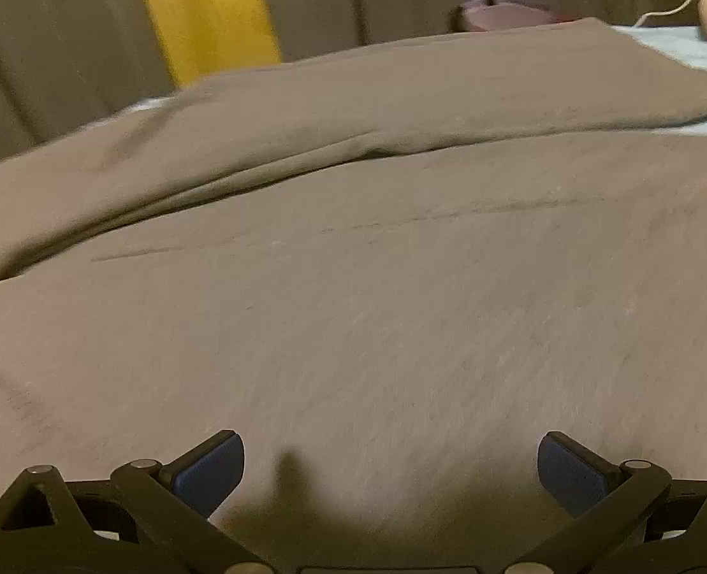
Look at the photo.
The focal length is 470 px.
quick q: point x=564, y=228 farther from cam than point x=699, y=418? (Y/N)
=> Y.
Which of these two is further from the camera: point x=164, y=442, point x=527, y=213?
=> point x=527, y=213
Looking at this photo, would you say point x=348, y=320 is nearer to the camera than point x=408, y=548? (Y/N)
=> N.
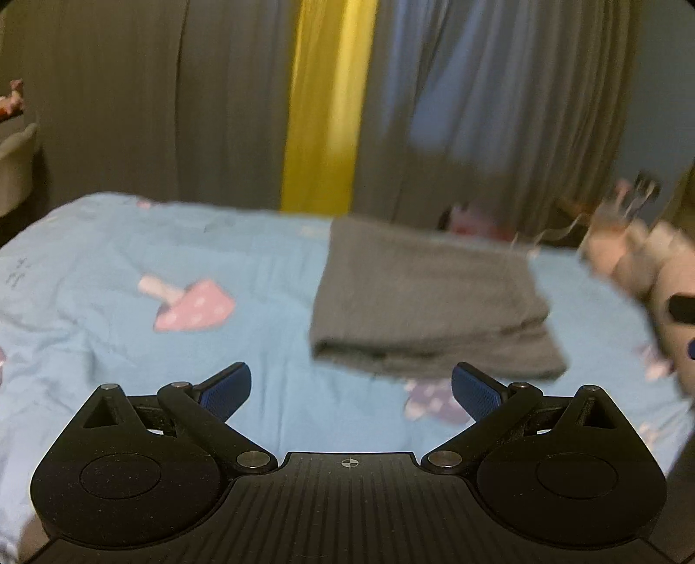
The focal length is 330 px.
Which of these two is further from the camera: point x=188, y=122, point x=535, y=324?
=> point x=188, y=122
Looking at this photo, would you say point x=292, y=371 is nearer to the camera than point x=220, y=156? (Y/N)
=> Y.
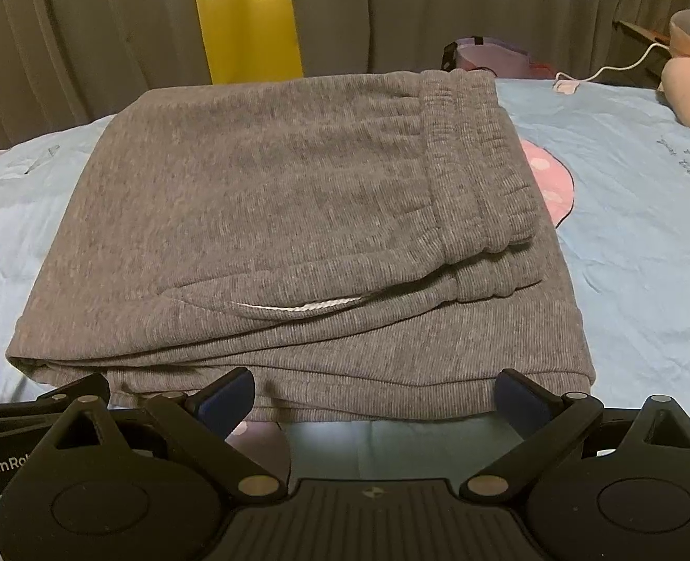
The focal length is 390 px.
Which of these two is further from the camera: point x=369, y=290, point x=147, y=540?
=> point x=369, y=290
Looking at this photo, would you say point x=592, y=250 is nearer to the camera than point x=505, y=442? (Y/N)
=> N.
